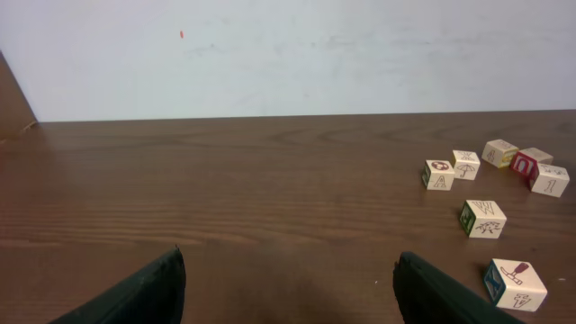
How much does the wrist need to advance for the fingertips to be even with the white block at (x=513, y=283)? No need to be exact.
10 cm
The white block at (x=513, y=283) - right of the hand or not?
yes
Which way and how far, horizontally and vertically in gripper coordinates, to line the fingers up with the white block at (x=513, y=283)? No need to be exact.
right: 18 cm / down: 12 cm
